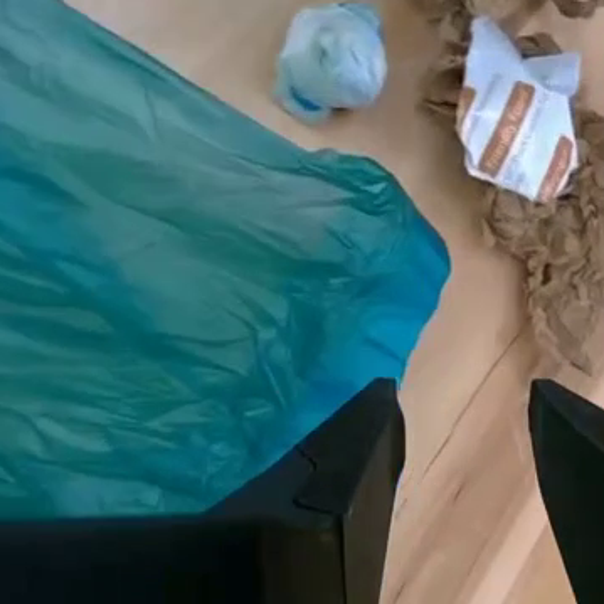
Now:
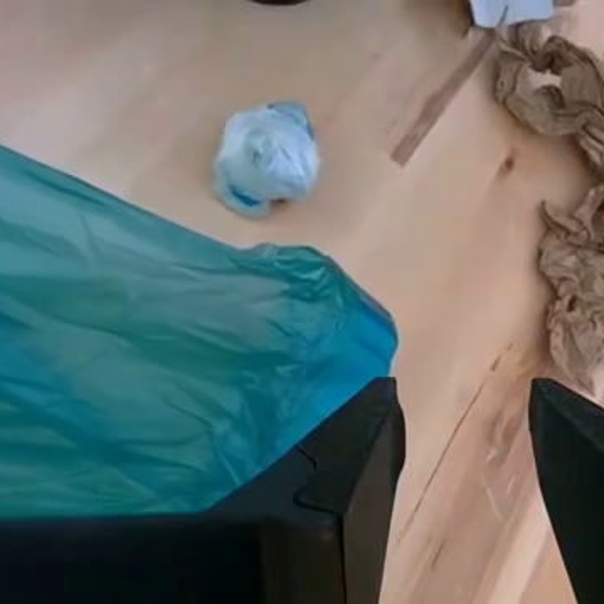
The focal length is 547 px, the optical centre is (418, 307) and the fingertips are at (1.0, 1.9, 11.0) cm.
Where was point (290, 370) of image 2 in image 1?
[343, 283]
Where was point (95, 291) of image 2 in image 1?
[155, 175]
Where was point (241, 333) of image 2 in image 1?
[297, 239]
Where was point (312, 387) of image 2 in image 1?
[362, 304]
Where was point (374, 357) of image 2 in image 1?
[426, 283]
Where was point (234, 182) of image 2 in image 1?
[296, 83]
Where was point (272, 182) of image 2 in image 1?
[337, 87]
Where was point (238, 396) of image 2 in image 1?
[285, 304]
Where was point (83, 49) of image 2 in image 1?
out of view
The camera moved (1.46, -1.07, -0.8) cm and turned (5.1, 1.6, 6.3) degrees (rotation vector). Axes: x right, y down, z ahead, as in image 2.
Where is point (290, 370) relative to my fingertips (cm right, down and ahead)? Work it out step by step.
In image 1: (343, 283)
Lens distortion: small
Corrected for the turn = (343, 283) rotated by (-5.1, -1.6, -6.3) degrees = (328, 341)
Parallax in x = 328 − 290 = 38 px
Pixels from centre = 328 − 418 = -90 px
Depth = (focal length × move right − pixels from centre × move ahead) / parallax = (547 × 1.46 − (-90) × (-0.8)) / 38 = (798.62 − 72) / 38 = 726.62 / 38 = 19.1 cm
Right of the camera = (x − centre x) × depth / focal length = (290 − 418) × 19.1 / 547 = -4.5 cm
Down from the camera = (y − centre y) × depth / focal length = (370 − 307) × 19.1 / 547 = 2.2 cm
From the fingertips = (right, down, depth) − fingertips = (-4.5, 2.2, 19.1) − (1.0, 1.9, 11.0) = (-5.5, 0.3, 8.1) cm
Between the fingers? no
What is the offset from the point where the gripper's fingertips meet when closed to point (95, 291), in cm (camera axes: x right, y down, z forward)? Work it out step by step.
In image 1: (155, 175)
Lens distortion: small
Corrected for the turn = (155, 175) rotated by (-5.1, -1.6, -6.3) degrees = (130, 254)
Parallax in y = 254 − 291 = -37 px
Pixels from centre = 254 − 307 = -53 px
Depth = (focal length × move down − pixels from centre × move ahead) / parallax = (547 × (-1.07) − (-53) × (-0.8)) / (-37) = (-585.29 − 42.4) / (-37) = -627.69 / (-37) = 17.0 cm
Right of the camera = (x − centre x) × depth / focal length = (95 − 418) × 17.0 / 547 = -10.0 cm
Down from the camera = (y − centre y) × depth / focal length = (291 − 307) × 17.0 / 547 = -0.5 cm
From the fingertips = (right, down, depth) − fingertips = (-10.0, -0.5, 17.0) − (1.0, 1.9, 11.0) = (-11.0, -2.4, 6.0) cm
Between the fingers? no
